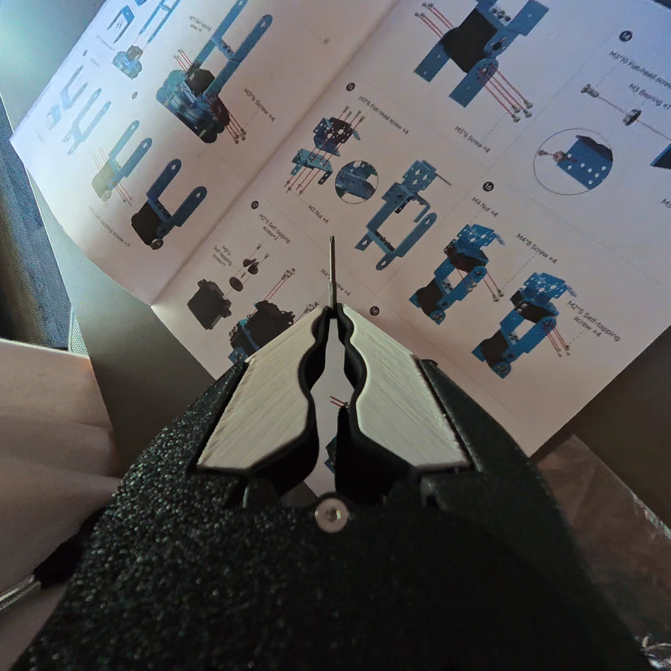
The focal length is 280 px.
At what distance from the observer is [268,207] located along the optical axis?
168 mm

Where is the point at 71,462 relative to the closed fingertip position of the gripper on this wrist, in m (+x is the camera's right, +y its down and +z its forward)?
(-0.164, 0.095, 0.024)

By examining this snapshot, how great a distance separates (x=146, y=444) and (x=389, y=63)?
0.266 m

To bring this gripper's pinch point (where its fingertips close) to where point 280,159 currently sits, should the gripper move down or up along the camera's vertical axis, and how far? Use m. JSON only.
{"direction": "up", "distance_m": 0.090}

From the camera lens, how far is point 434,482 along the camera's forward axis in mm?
60

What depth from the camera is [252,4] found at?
162 mm

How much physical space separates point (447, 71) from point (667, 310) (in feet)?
0.517

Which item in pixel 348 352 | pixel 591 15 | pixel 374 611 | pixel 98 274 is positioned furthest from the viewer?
pixel 98 274

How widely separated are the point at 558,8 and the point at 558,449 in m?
0.216

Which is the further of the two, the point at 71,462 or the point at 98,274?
the point at 98,274

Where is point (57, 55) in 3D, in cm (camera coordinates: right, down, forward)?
(-21.9, -22.0, 22.1)

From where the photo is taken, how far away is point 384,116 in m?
0.156

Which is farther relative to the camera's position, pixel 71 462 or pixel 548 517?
pixel 71 462

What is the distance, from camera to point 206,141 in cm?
17.0

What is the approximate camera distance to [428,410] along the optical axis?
0.253 ft

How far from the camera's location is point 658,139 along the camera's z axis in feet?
0.421

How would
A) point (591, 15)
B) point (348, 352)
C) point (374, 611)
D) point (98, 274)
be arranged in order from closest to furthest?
1. point (374, 611)
2. point (348, 352)
3. point (591, 15)
4. point (98, 274)

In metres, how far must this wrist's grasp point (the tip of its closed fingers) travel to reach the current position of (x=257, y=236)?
0.066

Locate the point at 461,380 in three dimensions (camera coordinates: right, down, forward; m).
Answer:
(0.062, 0.022, 0.139)

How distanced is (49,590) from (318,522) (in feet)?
0.693

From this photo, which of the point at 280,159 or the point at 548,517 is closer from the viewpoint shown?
the point at 548,517

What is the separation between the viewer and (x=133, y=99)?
0.612ft

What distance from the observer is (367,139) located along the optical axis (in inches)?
6.19

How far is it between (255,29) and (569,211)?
0.651 feet

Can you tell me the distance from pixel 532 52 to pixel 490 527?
0.696 feet

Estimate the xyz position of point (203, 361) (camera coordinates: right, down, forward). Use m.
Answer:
(-0.080, 0.016, 0.172)

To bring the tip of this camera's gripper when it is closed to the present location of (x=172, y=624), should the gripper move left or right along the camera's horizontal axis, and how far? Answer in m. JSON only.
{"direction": "left", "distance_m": 0.022}
